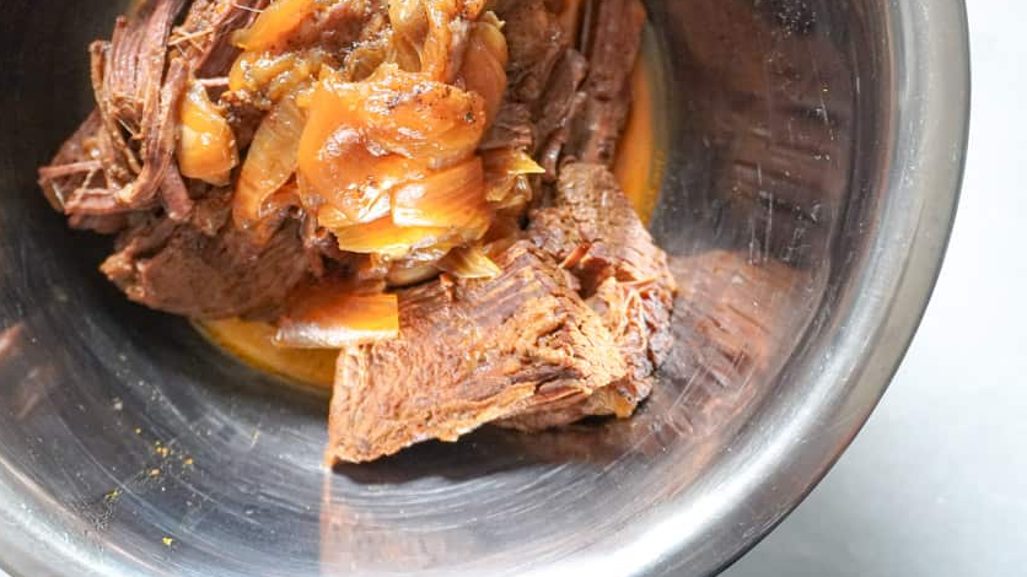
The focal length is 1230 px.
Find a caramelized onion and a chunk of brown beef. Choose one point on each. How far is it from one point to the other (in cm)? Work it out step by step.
Caramelized onion: pixel (415, 116), depth ≈ 27.0 cm
Chunk of brown beef: pixel (471, 361), depth ≈ 29.3 cm
Difference across the image ≈ 5.9 cm
Depth difference = 29.3 − 27.0 = 2.3 cm
Total distance = √(difference across the image² + depth difference²) = √(5.9² + 2.3²) = 6.3 cm
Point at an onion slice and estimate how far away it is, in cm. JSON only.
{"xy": [338, 316], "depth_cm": 31.3}
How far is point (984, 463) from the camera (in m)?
0.329
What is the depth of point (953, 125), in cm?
24.2
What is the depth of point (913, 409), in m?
0.329
